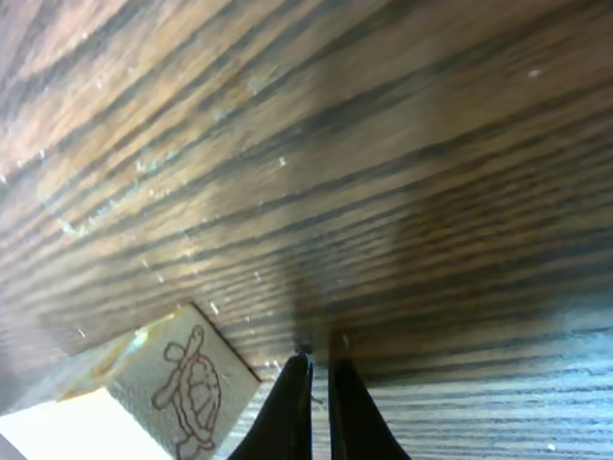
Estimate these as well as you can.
In terms of distance to the camera, between the turtle drawing at <176, 382> and point <487, 160> the larger belongs to the turtle drawing at <176, 382>.
Going straight from point <487, 160> to the turtle drawing at <176, 382> covers 0.083 m.
Between point <533, 399> and point <156, 367>, the distance is 0.080 m.
The estimated distance from point <175, 242> to point <170, 406> is 0.038 m.
